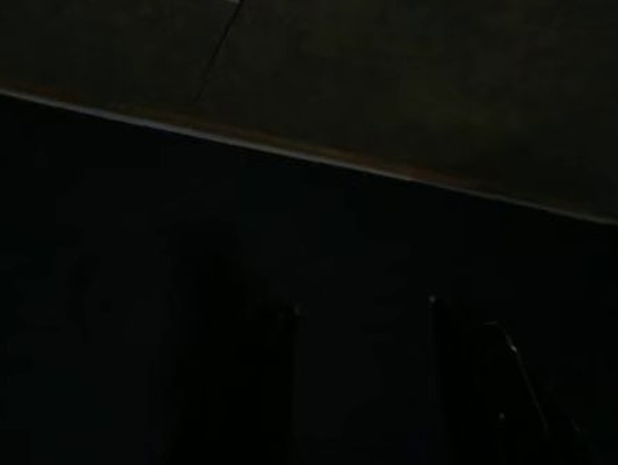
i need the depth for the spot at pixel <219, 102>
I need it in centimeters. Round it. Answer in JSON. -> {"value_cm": 63}
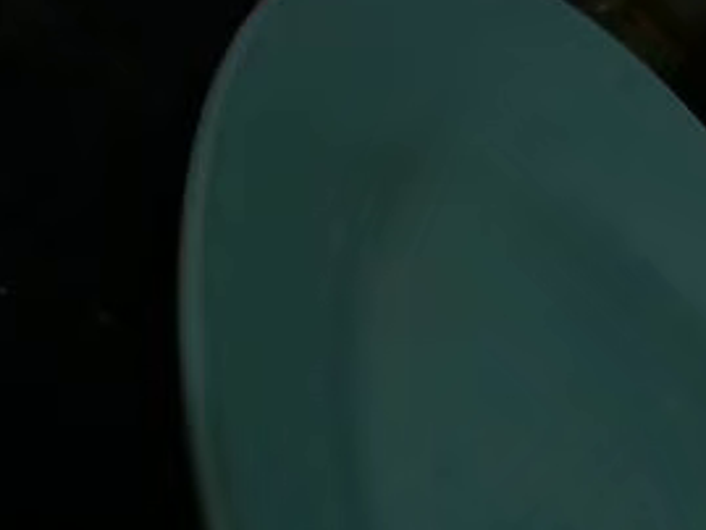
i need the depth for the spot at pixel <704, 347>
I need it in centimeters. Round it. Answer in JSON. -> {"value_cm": 22}
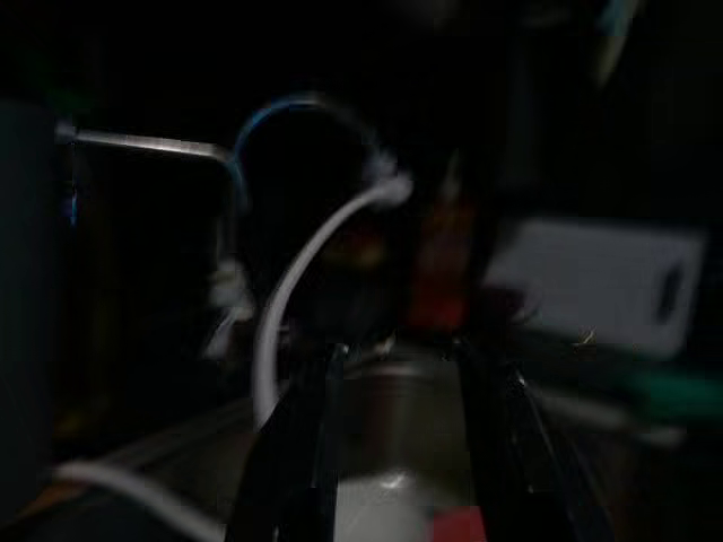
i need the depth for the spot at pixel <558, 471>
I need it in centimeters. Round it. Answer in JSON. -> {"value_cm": 7}
